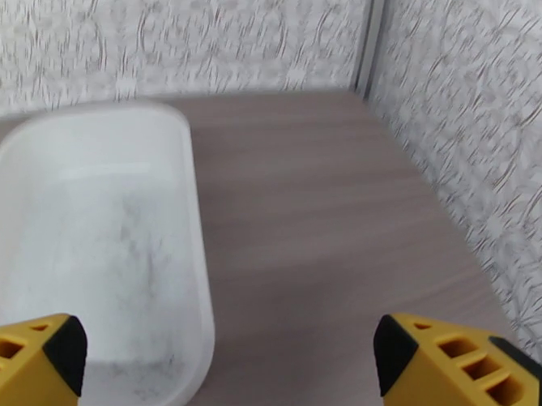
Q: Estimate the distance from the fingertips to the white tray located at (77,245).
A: The gap is 0.195 meters.
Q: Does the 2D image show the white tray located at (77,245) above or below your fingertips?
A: In the 2D image, the white tray located at (77,245) is above the fingertips.
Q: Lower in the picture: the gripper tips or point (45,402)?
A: Point (45,402) is lower in the picture.
